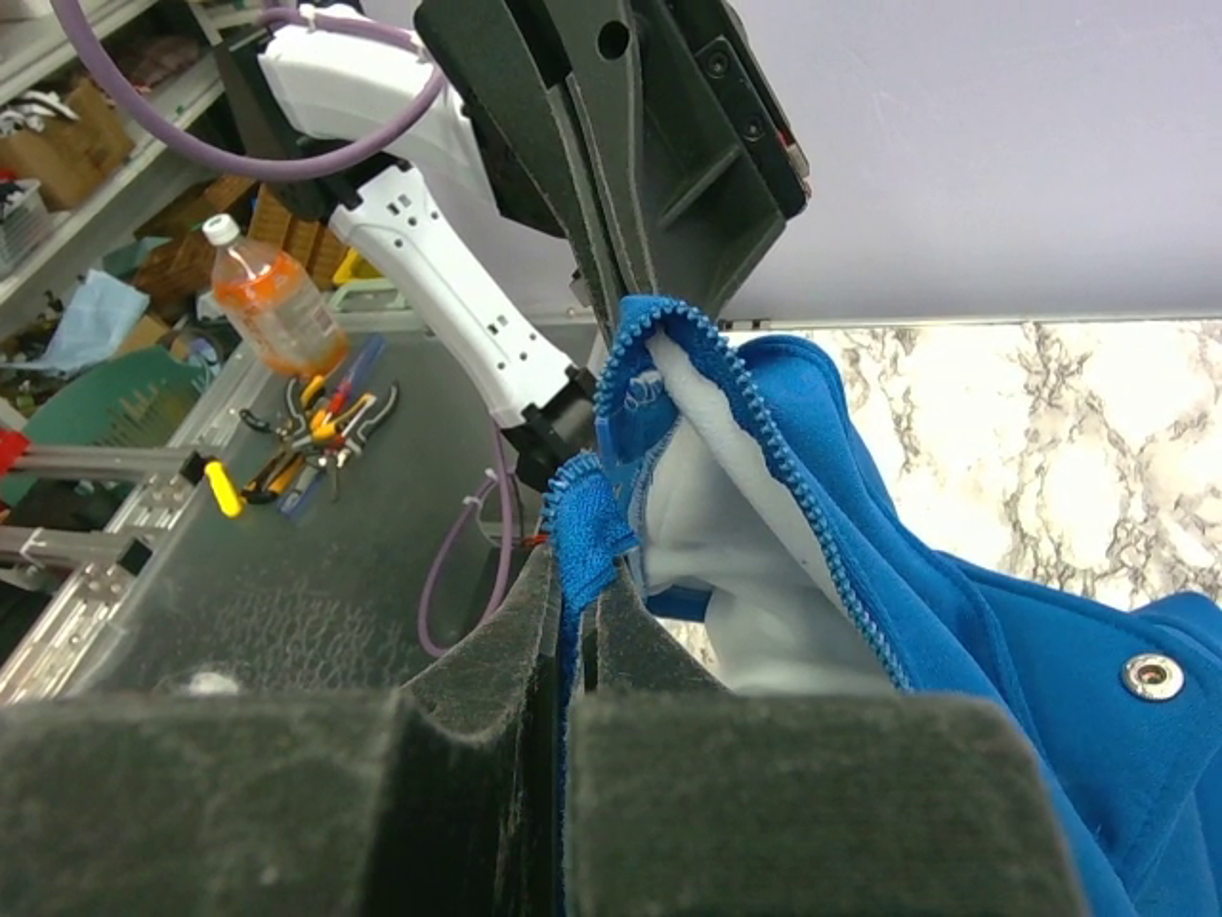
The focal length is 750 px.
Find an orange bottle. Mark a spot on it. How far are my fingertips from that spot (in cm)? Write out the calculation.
Where the fingertips would meet: pixel (587, 562), depth ~ 14.9 cm
Orange bottle: pixel (277, 316), depth ~ 81.8 cm
Ahead = object depth - fingertip depth = 81.8 - 14.9 = 66.9 cm
Right of the fingertips ~ -36.7 cm
Down from the fingertips ~ -18.2 cm
Distance = sqrt(ahead**2 + right**2 + down**2) = sqrt(66.9**2 + (-36.7)**2 + (-18.2)**2) = 78.4 cm
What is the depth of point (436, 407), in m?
0.814
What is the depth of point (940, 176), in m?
0.660
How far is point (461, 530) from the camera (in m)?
0.695
